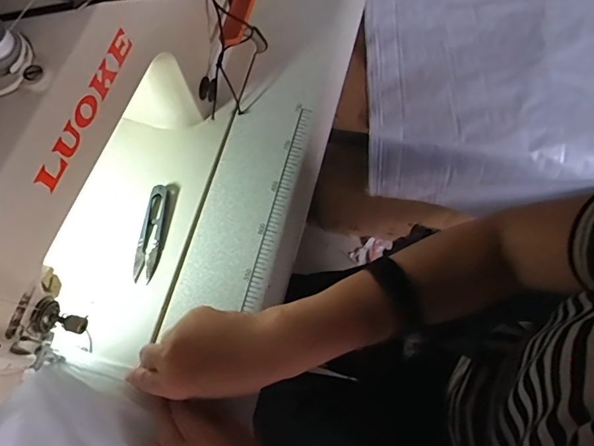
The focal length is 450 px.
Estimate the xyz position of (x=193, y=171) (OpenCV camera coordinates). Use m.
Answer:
(-0.115, -0.057, 0.499)

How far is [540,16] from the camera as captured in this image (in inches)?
32.87

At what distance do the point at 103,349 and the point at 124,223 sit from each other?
129mm

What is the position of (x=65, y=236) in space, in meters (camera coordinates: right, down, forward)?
(-0.243, 0.014, 0.473)

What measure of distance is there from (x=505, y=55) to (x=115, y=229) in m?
0.726

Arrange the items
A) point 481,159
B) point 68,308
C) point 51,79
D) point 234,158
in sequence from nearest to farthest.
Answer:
point 51,79 → point 68,308 → point 234,158 → point 481,159

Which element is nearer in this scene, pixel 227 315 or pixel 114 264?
pixel 227 315

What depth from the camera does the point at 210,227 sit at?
1.573 ft

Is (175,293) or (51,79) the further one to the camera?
(175,293)

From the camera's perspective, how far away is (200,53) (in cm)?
47.3

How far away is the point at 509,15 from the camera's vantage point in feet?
2.796

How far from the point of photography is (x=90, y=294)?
17.80 inches

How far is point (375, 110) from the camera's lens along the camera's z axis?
771 millimetres

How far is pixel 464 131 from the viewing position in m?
0.760

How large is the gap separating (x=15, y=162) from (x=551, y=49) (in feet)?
2.795

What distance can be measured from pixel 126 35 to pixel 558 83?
2.425ft

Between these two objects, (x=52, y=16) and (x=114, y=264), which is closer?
(x=52, y=16)

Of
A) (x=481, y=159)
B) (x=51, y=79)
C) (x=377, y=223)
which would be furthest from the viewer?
(x=377, y=223)

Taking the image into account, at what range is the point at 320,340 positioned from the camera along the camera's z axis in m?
0.372

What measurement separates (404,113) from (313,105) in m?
0.287

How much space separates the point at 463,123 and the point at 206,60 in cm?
46.8

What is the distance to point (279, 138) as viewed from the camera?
516mm

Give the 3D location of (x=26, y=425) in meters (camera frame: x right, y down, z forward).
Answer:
(-0.232, 0.174, 0.388)
